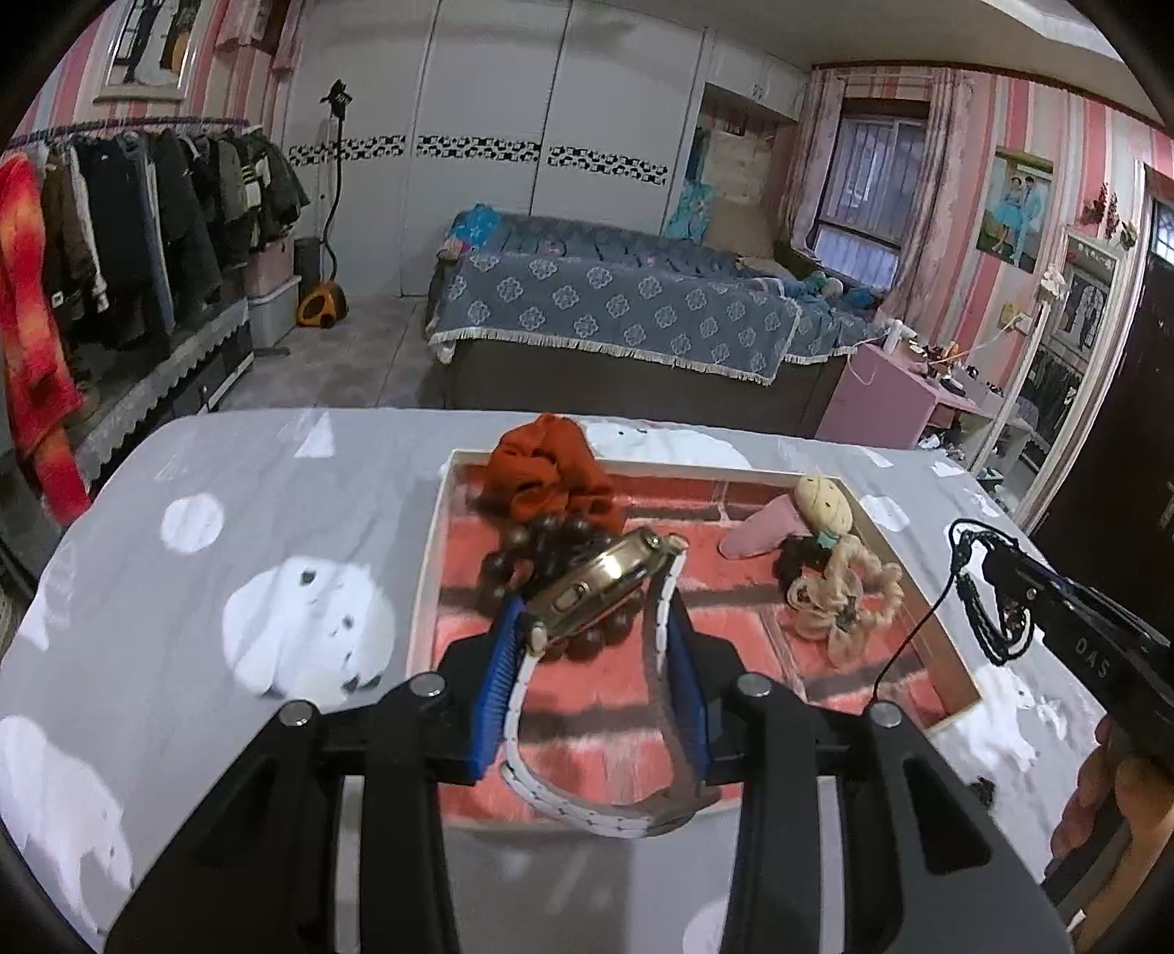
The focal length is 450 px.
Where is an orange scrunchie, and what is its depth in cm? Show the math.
Position in the image: (544, 468)
Edge pixels: (489, 462), (607, 476)
Size in the image = √((607 − 489)² + (476 − 462)²) = 119 px
Physical size ≈ 7.8 cm
Depth = focal length × physical size ÷ size in the image = 450 × 7.8 ÷ 119 = 29.5 cm
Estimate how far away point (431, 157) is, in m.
2.446
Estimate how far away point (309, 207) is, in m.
2.314
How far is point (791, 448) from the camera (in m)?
0.463
